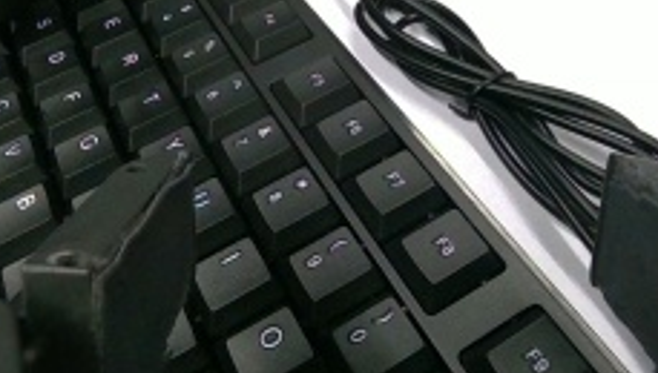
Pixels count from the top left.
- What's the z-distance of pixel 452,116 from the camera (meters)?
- 0.177 meters.
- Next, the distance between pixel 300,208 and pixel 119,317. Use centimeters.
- 7.3 centimeters.
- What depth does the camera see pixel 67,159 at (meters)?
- 0.159 meters.
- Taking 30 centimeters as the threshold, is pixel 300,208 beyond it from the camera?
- No.
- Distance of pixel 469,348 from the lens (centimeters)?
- 12.2 centimeters.
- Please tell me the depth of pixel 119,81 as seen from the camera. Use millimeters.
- 173 millimeters.
